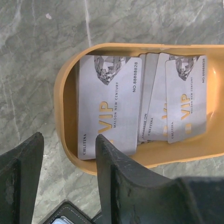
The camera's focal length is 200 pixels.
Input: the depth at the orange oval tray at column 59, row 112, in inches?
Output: Approx. 5.5 inches
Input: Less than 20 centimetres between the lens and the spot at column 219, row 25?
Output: Nope
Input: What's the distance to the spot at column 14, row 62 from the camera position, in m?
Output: Approx. 0.156 metres
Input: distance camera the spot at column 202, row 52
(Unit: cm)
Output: Approx. 20.2 centimetres
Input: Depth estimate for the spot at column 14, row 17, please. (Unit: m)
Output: Approx. 0.150 metres
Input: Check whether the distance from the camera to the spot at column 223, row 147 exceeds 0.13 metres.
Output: Yep
